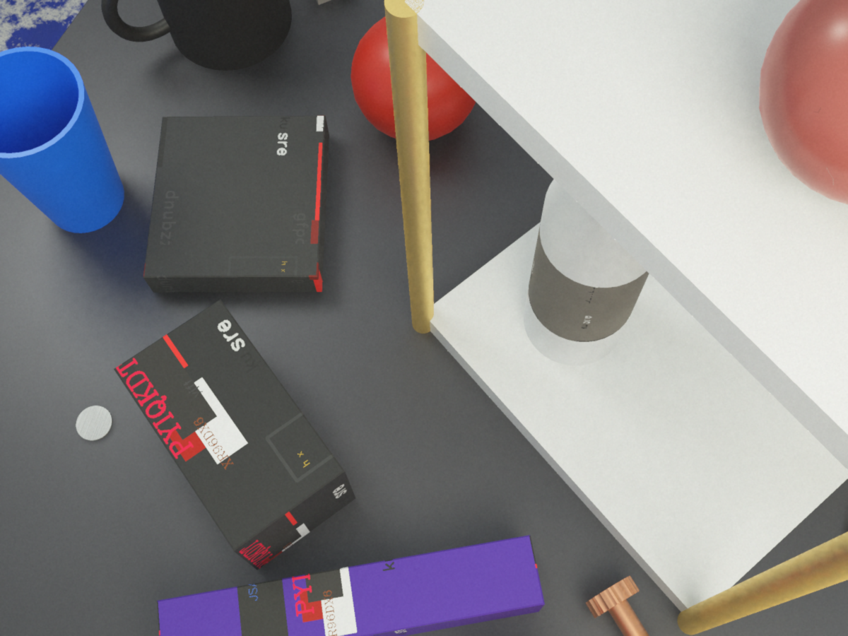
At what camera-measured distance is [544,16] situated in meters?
0.343

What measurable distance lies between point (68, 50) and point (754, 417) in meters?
0.521

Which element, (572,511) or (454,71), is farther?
(572,511)

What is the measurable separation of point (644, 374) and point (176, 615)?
0.965ft

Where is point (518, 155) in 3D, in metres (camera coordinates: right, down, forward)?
(0.063, -0.108, 0.668)

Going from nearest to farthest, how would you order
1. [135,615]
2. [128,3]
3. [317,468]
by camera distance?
[317,468]
[135,615]
[128,3]

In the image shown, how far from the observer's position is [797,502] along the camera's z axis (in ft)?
1.842

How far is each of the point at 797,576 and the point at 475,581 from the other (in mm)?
199

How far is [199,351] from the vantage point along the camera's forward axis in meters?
0.547

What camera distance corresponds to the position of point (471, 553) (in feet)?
1.747

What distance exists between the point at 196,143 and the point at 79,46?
13.8 cm

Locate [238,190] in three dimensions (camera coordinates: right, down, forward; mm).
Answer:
(-117, -81, 635)

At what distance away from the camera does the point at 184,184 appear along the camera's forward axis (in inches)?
25.08

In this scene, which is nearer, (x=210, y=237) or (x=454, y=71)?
(x=454, y=71)

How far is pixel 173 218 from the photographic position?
62.8 centimetres

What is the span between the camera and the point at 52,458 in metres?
0.597

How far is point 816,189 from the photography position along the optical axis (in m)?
0.293
